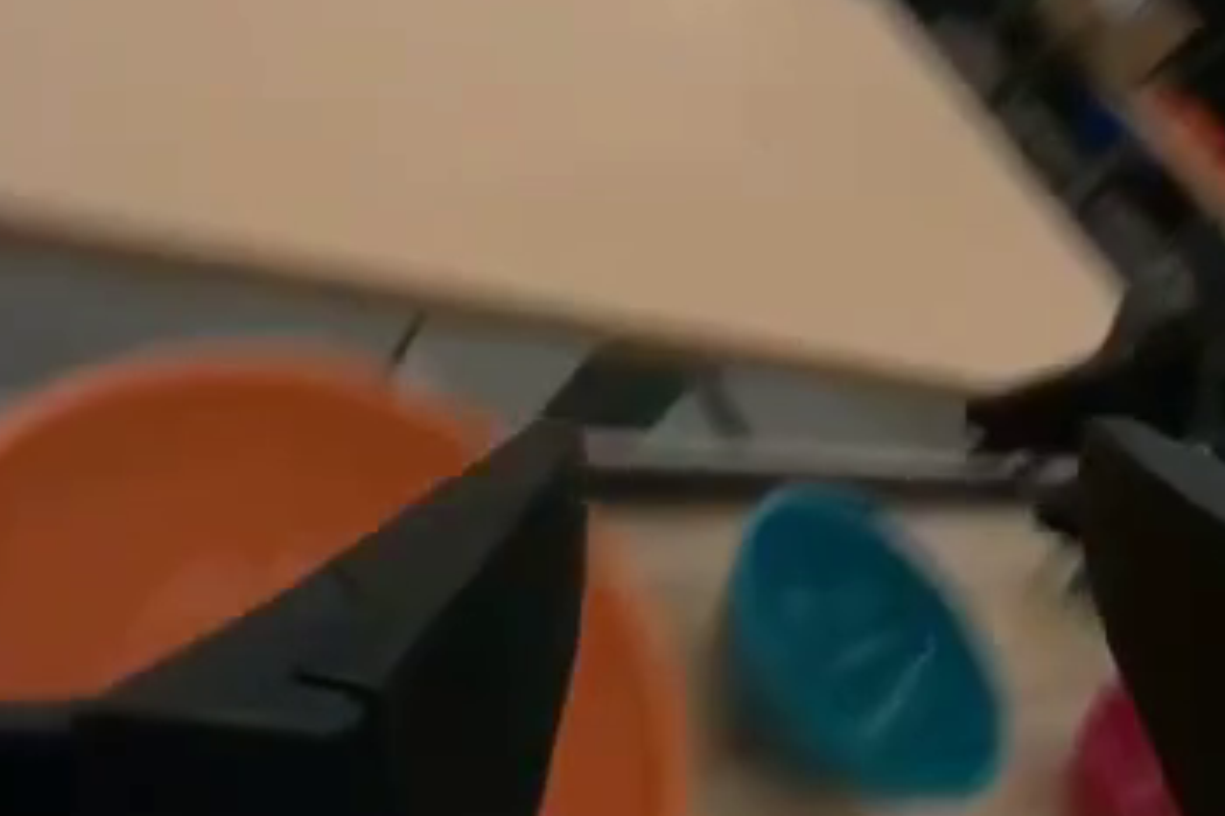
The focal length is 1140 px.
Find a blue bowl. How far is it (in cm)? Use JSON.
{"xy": [862, 684], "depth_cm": 54.1}
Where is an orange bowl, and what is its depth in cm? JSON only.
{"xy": [138, 506], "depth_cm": 33.6}
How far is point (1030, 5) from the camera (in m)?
3.471
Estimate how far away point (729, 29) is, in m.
1.060
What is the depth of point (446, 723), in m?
0.068
